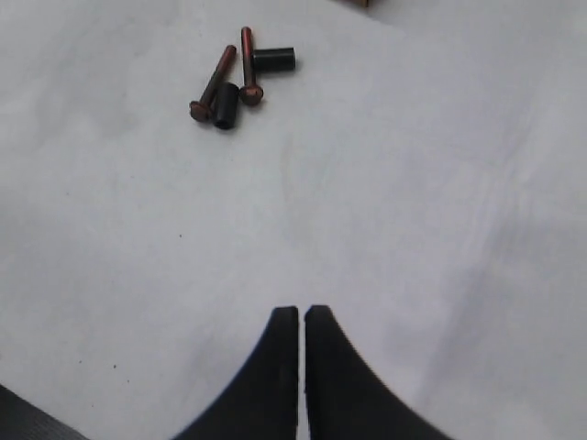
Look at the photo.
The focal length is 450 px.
How far away from the viewer does the surface at (125, 240) sit?
A. 13.4 inches
B. 8.0 inches
C. 2.9 inches
D. 4.8 inches
Answer: A
Please compute the straight-line distance between the surface at (125, 240) and the surface at (309, 244).
A. 5.4 inches
B. 3.7 inches
Answer: A
Let me check the distance from the surface at (311, 163) to the surface at (132, 225).
A. 56.9 inches
B. 26.4 inches
C. 5.7 inches
D. 12.3 inches
Answer: C
